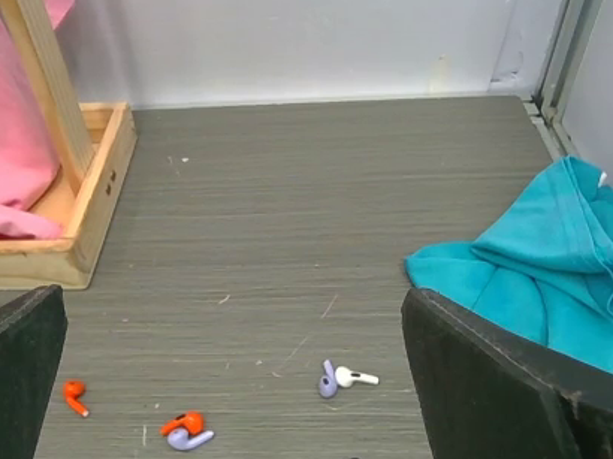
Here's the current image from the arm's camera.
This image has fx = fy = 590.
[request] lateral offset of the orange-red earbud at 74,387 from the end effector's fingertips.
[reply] Left by 127 mm
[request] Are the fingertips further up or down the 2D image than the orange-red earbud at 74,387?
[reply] Up
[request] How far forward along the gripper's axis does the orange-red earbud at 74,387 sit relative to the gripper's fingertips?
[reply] 116 mm
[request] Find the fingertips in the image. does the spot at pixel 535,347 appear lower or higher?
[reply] Lower
